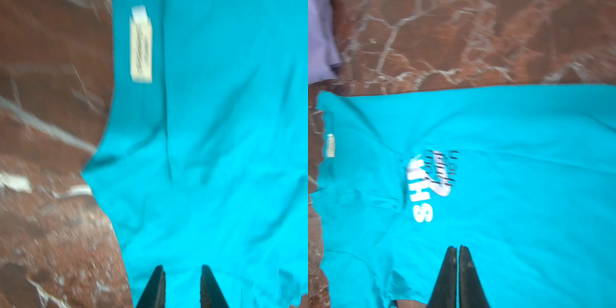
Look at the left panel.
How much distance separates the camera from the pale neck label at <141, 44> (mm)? Around 157mm.
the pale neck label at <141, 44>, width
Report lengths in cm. I'd put it at 1.7cm.
